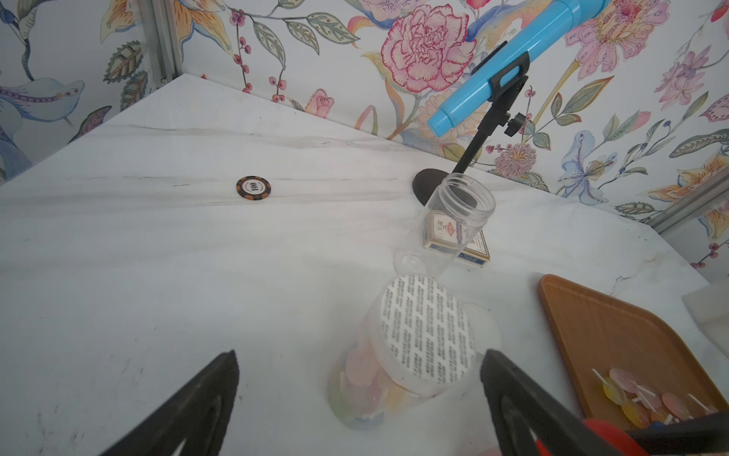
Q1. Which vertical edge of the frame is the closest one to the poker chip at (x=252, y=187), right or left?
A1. left

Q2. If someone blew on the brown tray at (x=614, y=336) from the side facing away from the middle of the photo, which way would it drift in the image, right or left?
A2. left

